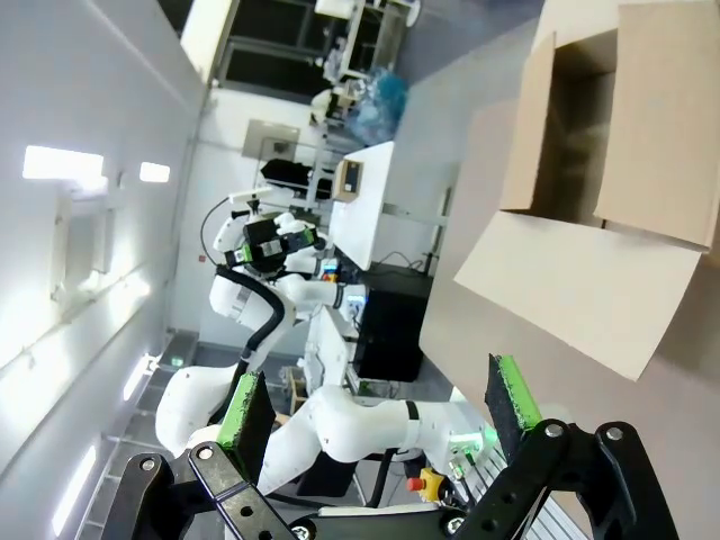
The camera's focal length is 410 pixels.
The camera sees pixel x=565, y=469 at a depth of 8.8 cm.
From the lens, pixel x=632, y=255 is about 32.6 cm away.
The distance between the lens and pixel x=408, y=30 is 393.5 cm.
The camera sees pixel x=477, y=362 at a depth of 74.0 cm.
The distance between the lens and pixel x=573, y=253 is 40.8 cm.
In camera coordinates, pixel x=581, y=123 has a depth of 52.4 cm.
